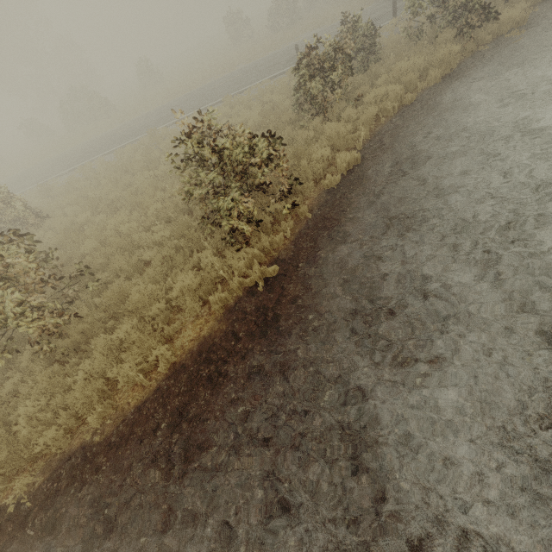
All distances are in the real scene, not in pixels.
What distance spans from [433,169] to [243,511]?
22.8 feet

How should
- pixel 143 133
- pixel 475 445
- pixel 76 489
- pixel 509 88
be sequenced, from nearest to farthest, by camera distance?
pixel 475 445 → pixel 76 489 → pixel 509 88 → pixel 143 133

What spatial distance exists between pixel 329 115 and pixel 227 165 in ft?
17.5

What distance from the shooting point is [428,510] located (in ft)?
8.93

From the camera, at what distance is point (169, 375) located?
4.71 m

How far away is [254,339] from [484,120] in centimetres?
749

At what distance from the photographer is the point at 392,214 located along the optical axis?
555cm

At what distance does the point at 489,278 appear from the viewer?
4051mm

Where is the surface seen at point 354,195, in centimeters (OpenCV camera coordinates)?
(181, -185, 632)

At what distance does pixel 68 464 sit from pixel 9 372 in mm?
3006

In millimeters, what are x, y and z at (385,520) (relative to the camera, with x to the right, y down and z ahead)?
(1104, 2455, 2771)

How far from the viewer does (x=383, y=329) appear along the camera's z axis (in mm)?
4043

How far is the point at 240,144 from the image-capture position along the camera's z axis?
4.91 meters

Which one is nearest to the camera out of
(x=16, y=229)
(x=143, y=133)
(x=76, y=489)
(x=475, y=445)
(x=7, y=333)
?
(x=475, y=445)

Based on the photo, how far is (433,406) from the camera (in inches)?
128

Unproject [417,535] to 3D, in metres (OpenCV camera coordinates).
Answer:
(1.35, 2.48, 2.64)

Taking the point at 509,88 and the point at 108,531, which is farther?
the point at 509,88

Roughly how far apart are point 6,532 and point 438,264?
7.50 m

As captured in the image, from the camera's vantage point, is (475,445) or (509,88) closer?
(475,445)

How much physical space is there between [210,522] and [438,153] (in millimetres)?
7945

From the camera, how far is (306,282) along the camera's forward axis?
5.09 metres

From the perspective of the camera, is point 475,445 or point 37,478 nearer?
point 475,445

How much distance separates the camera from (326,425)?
11.4ft
